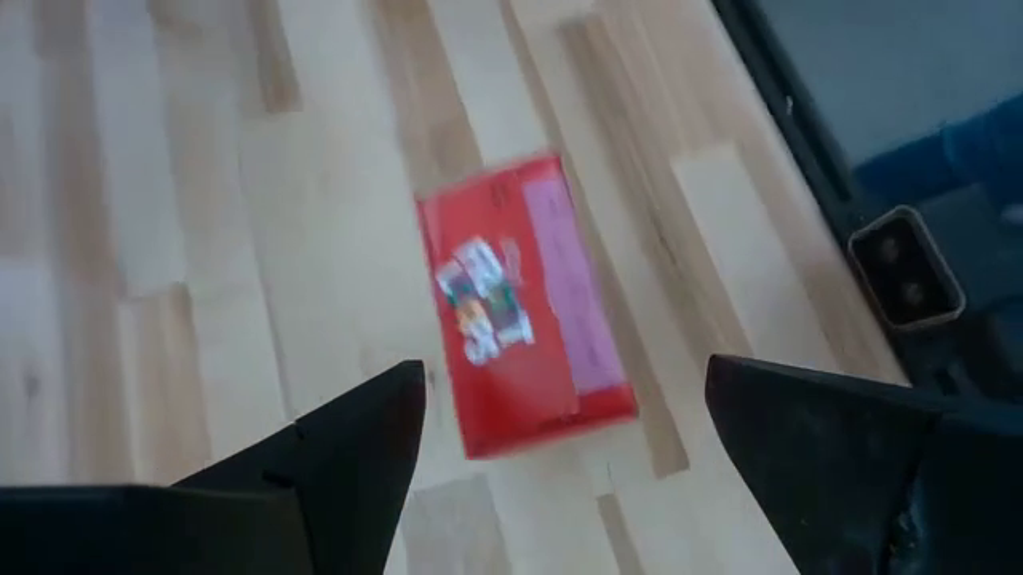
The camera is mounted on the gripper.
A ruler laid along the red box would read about 7.3 centimetres.
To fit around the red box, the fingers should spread 4.1 centimetres.
